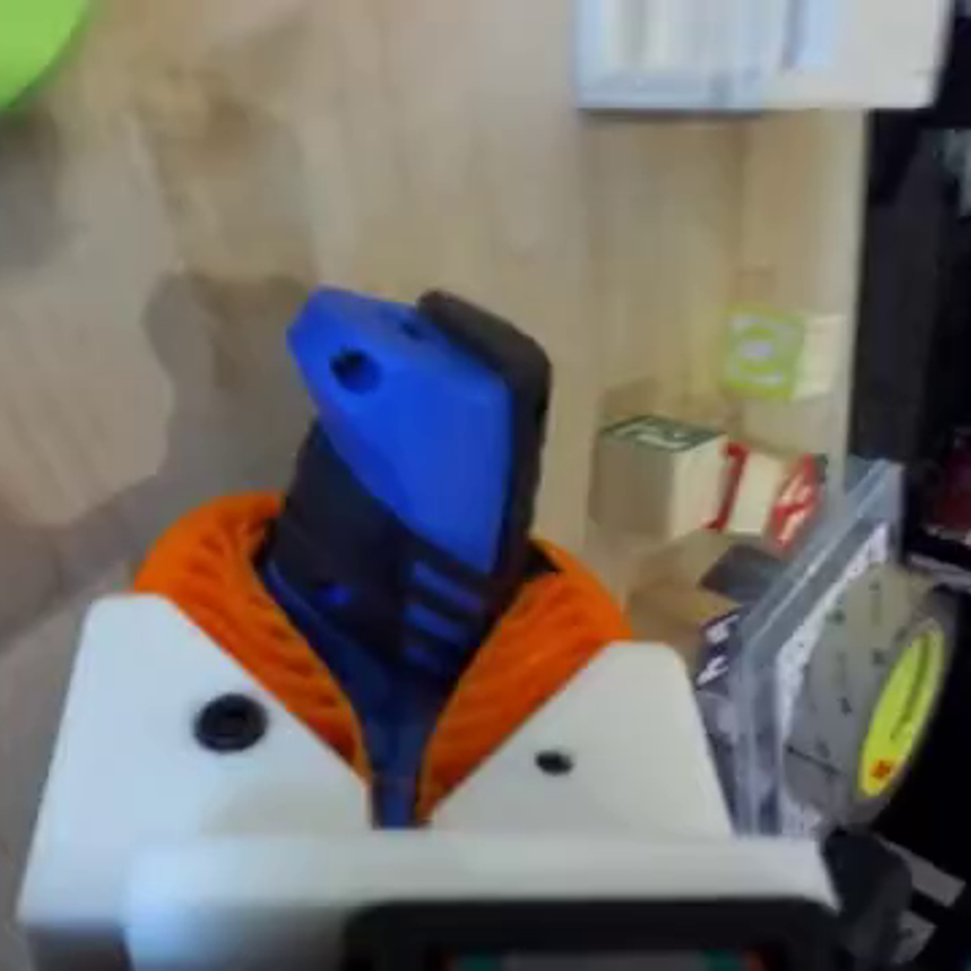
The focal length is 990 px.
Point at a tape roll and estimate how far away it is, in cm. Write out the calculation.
Position in the image: (886, 648)
Opposite edges: (816, 822), (917, 577)
Apparent size = √((917 - 816)² + (822 - 577)²) = 265 px
Physical size ≈ 11.1 cm
Depth = focal length × physical size / apparent size = 990 × 11.1 / 265 = 41.5 cm
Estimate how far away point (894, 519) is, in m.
0.432
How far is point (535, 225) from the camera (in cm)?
26.8
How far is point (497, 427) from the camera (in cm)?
16.5
